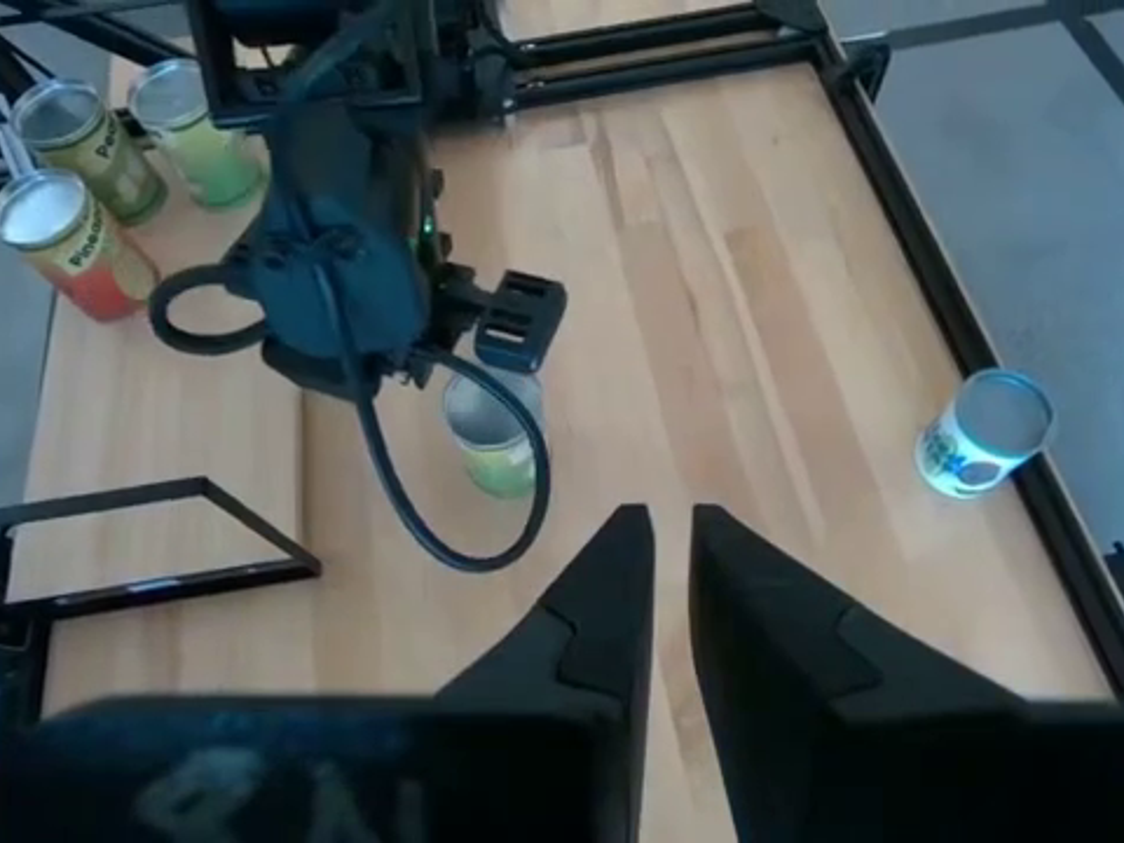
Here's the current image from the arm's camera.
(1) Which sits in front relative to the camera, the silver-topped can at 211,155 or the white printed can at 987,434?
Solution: The white printed can.
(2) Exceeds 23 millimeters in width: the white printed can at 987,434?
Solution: Yes.
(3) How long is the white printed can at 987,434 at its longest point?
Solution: 10.0 centimeters.
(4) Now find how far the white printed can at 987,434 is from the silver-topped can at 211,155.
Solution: 60.9 centimeters.
